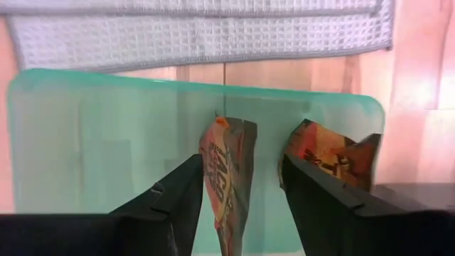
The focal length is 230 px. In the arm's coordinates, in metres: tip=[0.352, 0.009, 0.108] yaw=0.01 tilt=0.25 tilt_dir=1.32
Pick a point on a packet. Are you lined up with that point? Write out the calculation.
Packet: pixel (228, 155)
Where the gripper would land: (247, 163)
Gap right in the picture ≈ -0.008 m
Gap up in the picture ≈ -0.001 m
Picture right, in the arm's axes = (cos(yaw), sin(yaw)) = (cos(0.01), sin(0.01)) = (1.000, 0.010)
Picture up, in the arm's axes = (-sin(yaw), cos(yaw)) = (-0.010, 1.000)
Move = gap right × picture right + gap up × picture up = -0.008 × (1.000, 0.010) + (-0.001) × (-0.010, 1.000) = (-0.008, -0.001) m
Goal = tip + move = (0.352, 0.009) + (-0.008, -0.001) = (0.344, 0.008) m
Length of the move = √((-0.008)² + (-0.001)²) = 0.008 m
Lined up (within 0.02 m)? 0.008 < 0.02, so yes
